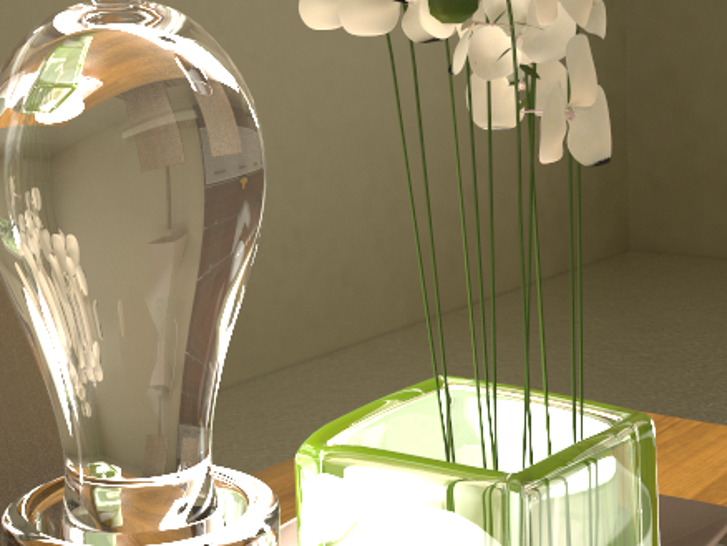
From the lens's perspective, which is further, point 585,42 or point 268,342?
point 268,342

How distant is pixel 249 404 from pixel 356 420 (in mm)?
3821

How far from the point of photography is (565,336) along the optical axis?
5.17 meters

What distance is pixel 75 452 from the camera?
258mm

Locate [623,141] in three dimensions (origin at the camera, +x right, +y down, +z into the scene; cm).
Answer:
(113, -58, 656)

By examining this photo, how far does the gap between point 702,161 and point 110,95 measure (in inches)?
250

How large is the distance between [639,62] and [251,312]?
2624 mm

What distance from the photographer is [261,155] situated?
25cm

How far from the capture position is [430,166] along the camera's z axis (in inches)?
212

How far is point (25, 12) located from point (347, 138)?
57.3 inches

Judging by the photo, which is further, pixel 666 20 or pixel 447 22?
pixel 666 20

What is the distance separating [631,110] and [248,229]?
254 inches

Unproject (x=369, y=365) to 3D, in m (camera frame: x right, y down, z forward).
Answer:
(0.02, 0.30, 4.83)

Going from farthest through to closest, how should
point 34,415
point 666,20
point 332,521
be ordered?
point 666,20
point 34,415
point 332,521

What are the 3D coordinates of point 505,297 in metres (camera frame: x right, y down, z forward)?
(0.55, 0.09, 5.80)

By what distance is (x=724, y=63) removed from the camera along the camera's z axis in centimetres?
627

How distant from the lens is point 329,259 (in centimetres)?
496

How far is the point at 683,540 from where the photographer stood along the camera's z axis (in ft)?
3.62

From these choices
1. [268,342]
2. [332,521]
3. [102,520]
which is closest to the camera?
[102,520]

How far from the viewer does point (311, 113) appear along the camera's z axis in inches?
189

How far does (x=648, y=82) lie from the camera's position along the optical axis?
649cm

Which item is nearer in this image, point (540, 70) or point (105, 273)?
point (105, 273)

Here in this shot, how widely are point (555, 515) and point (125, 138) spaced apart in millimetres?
370
